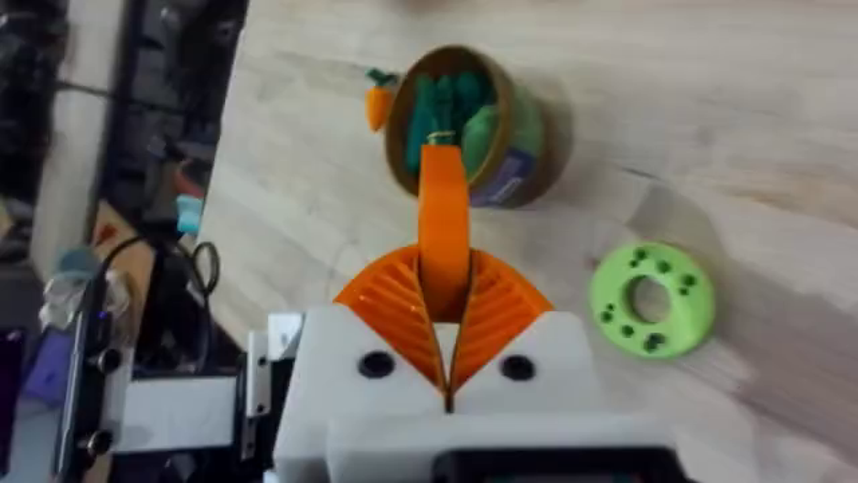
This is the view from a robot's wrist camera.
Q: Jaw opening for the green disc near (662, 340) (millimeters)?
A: Roughly 88 mm.
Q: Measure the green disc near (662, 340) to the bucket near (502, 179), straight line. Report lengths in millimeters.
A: roughly 177 mm
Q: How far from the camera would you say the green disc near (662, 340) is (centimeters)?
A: Somewhere near 37 cm.
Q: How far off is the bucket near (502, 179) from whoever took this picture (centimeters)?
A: The bucket near (502, 179) sits about 42 cm away.
